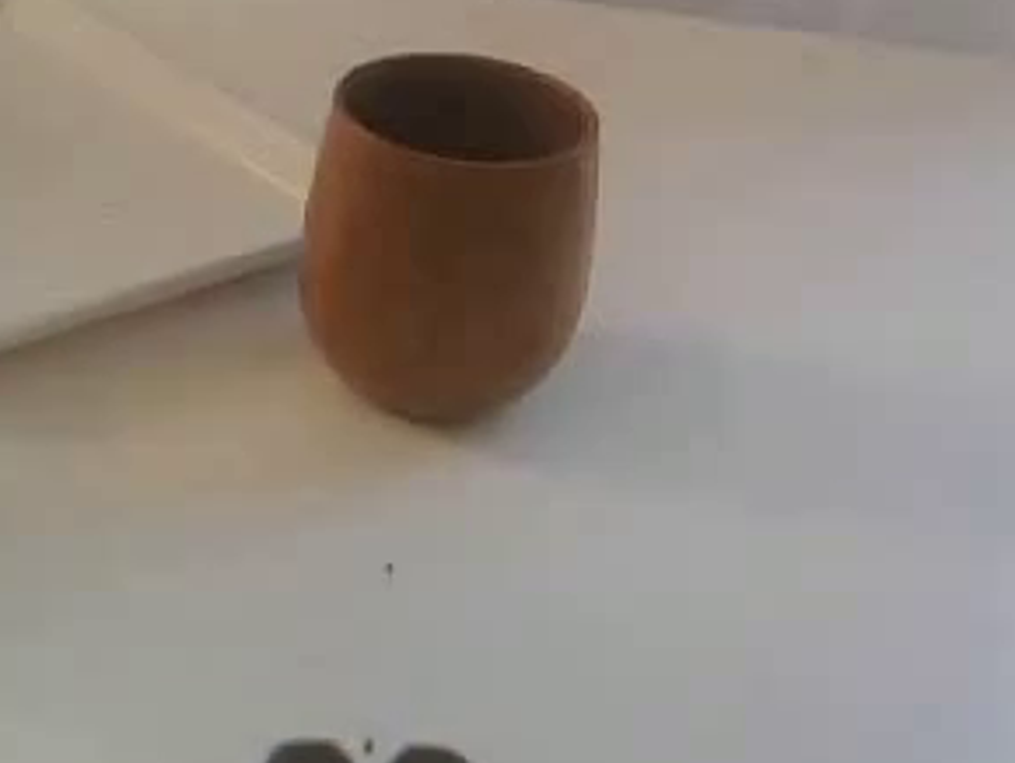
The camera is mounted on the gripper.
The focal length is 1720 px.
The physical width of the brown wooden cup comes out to 7 cm.
